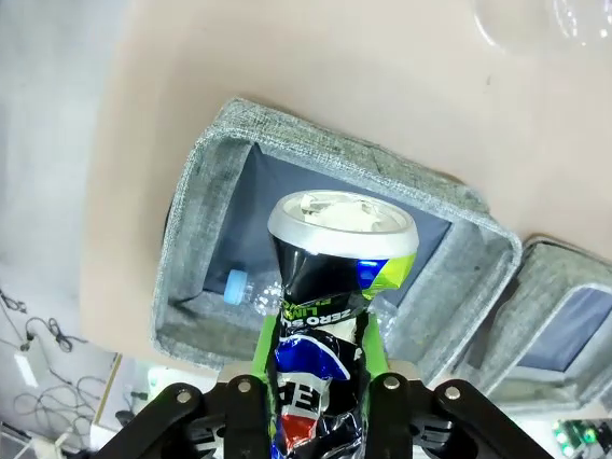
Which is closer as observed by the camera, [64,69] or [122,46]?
[122,46]

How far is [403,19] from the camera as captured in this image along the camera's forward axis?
28.6 cm

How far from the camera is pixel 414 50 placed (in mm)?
298

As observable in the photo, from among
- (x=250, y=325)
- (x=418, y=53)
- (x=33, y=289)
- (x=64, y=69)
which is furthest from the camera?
(x=33, y=289)

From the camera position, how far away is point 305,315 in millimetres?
125

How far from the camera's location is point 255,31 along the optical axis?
286 mm

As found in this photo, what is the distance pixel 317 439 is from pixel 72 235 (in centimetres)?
147.2

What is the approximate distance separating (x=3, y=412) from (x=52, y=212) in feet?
5.670

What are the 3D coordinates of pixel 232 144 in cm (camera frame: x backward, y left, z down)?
(-31.4, 6.1, -7.0)

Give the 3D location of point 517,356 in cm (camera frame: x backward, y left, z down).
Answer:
(-35.1, -22.2, 13.1)

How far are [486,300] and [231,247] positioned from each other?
0.245 meters

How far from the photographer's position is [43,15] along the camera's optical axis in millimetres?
937

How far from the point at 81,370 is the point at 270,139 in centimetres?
189.3

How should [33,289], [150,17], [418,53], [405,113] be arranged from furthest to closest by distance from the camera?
[33,289]
[405,113]
[418,53]
[150,17]

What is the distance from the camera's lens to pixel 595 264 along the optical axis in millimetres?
379

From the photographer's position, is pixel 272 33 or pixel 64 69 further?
pixel 64 69

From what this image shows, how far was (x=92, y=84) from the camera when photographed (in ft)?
3.486

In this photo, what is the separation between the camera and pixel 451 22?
286mm

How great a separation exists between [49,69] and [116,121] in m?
1.087

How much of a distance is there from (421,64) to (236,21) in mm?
158

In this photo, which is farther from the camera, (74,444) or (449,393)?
(74,444)

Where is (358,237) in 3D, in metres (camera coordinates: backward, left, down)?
(-0.114, -0.015, 0.002)

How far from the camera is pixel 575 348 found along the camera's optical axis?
48.4cm
